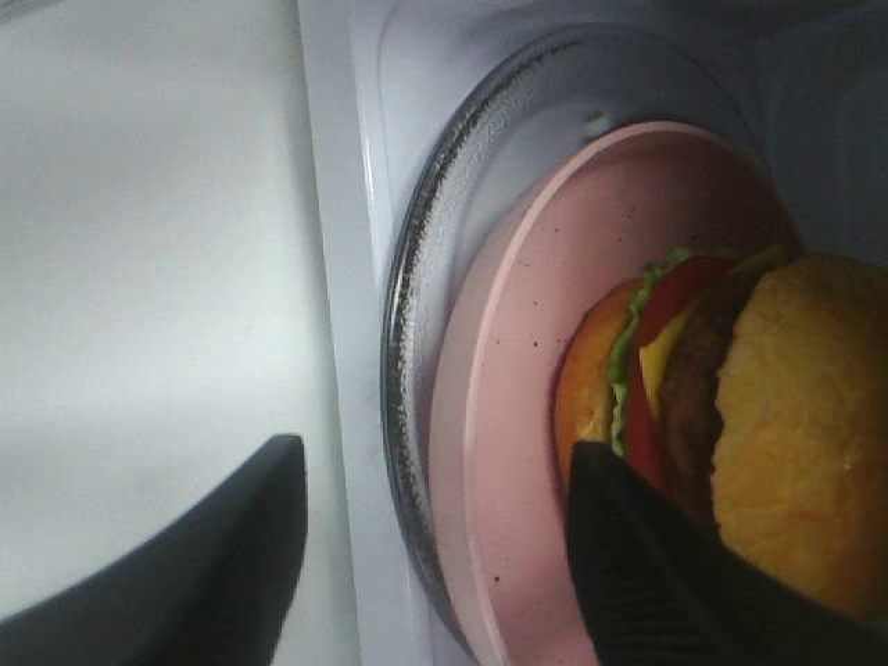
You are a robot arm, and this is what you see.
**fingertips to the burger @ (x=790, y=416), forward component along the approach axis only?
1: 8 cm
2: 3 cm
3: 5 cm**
2

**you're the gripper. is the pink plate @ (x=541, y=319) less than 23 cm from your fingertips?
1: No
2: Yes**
2

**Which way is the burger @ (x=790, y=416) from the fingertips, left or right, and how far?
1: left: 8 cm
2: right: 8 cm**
2

